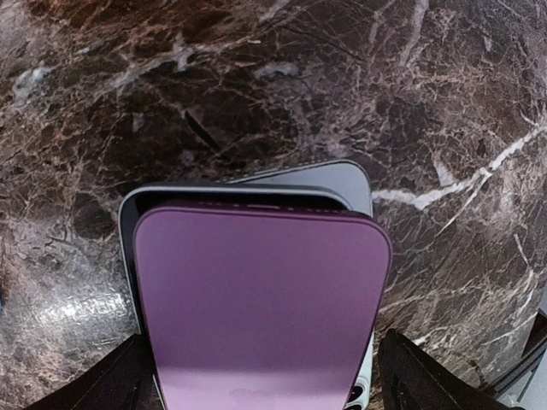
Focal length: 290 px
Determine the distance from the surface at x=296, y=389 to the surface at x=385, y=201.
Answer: It comes to 8.0 centimetres.
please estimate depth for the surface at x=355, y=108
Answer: 9.8 centimetres or so.
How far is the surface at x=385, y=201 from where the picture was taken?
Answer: The camera is 11.0 centimetres from the surface at x=385, y=201.
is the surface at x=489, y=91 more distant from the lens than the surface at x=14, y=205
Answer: yep
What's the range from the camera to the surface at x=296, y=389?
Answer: 9.1 centimetres.
